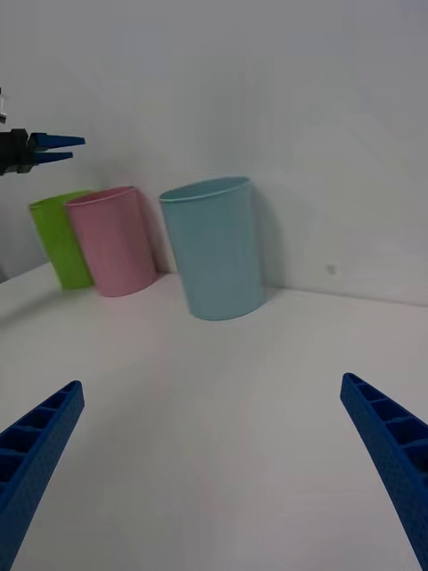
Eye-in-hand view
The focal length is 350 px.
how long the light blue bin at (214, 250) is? roughly 25.4 centimetres
